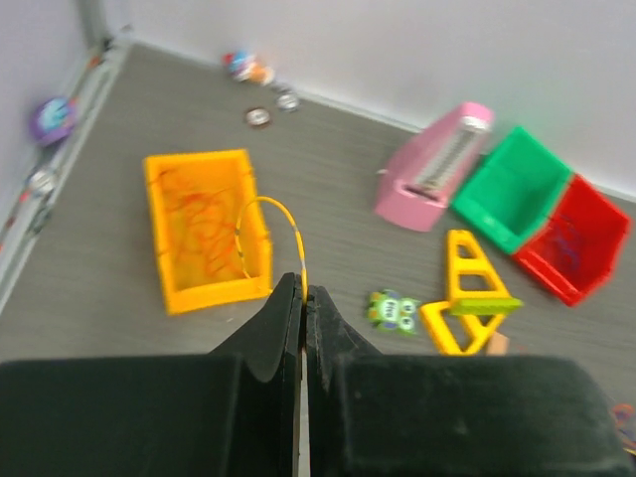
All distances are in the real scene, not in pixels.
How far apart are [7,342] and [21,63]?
319 millimetres

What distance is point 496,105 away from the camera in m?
0.704

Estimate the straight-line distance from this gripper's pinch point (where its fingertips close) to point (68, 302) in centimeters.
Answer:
44.0

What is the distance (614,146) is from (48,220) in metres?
0.890

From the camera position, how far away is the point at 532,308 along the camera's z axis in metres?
0.662

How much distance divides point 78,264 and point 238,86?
0.361 meters

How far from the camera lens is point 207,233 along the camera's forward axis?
560mm

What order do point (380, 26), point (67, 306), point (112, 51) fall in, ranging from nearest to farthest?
point (67, 306), point (380, 26), point (112, 51)

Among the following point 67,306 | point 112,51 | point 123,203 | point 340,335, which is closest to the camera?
point 340,335

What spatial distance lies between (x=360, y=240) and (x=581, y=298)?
0.344 metres

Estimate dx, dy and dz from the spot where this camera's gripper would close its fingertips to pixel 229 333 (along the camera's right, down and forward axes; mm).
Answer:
(-103, 97, 372)

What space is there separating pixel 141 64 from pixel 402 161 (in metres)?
0.422

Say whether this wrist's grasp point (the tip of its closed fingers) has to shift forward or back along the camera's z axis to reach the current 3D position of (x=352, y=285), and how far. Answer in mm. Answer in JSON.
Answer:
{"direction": "forward", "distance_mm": 443}

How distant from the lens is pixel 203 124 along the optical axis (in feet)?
2.076

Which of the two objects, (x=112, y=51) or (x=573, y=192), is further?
(x=573, y=192)

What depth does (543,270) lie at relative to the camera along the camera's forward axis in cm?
64.9

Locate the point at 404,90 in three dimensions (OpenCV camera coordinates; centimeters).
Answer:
(14.2, -24.1, 70.0)

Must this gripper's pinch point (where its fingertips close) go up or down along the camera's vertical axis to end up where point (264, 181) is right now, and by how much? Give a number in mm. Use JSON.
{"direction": "up", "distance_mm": 102}

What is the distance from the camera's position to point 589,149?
2.507 ft

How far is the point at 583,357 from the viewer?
0.651 m

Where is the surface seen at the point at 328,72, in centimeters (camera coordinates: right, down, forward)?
(1.7, -26.6, 68.7)

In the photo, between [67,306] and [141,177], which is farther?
[141,177]

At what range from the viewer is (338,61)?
66.7cm

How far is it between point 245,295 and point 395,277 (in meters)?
0.223

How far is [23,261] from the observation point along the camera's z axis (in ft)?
1.607

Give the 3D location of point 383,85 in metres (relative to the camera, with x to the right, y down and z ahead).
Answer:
(0.106, -0.248, 0.697)

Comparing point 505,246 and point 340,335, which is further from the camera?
point 505,246
